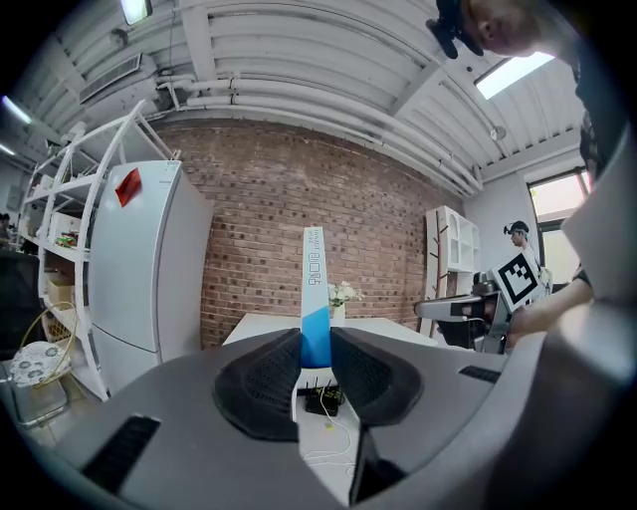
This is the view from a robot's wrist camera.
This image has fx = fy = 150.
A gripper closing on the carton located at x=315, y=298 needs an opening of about 2.2cm.
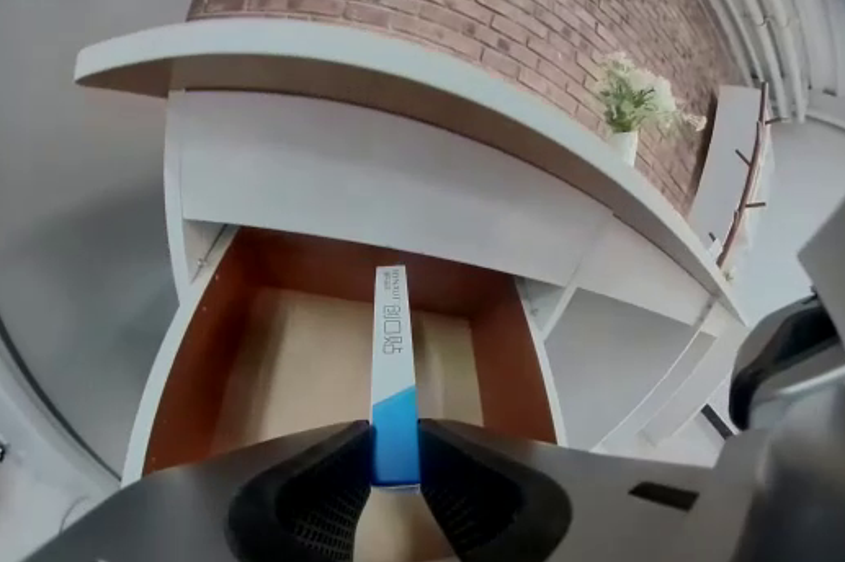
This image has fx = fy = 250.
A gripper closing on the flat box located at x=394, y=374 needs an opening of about 2.2cm.
